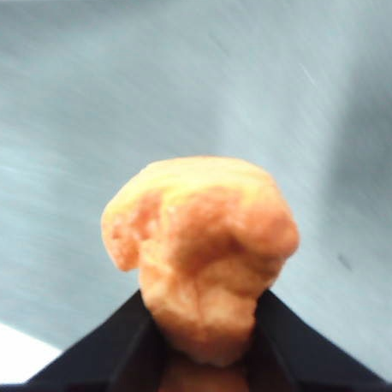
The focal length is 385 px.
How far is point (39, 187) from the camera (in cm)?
33.7
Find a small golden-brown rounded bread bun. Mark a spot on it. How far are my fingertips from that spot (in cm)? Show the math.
Where the fingertips would meet: at (204, 277), depth: about 12.3 cm
Small golden-brown rounded bread bun: at (203, 251), depth: about 7.9 cm
Ahead = object depth - fingertip depth = 7.9 - 12.3 = -4.4 cm
Right of the fingertips: about -0.1 cm
Down from the fingertips: about -1.6 cm
Straight-line distance = sqrt(ahead^2 + right^2 + down^2) = sqrt((-4.4)^2 + (-0.1)^2 + (-1.6)^2) = 4.7 cm
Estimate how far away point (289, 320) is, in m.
0.086
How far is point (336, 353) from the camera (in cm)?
7.4
